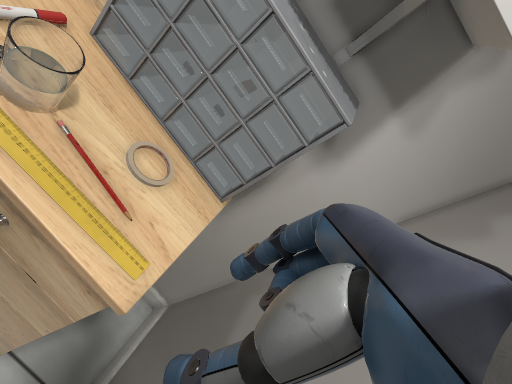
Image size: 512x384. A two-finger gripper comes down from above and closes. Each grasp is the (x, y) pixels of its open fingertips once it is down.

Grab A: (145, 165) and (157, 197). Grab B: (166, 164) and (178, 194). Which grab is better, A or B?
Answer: A

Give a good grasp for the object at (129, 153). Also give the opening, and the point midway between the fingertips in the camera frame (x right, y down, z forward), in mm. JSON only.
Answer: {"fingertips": [[159, 172], [173, 187]], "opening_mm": 36, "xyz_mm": [-160, -22, 518]}

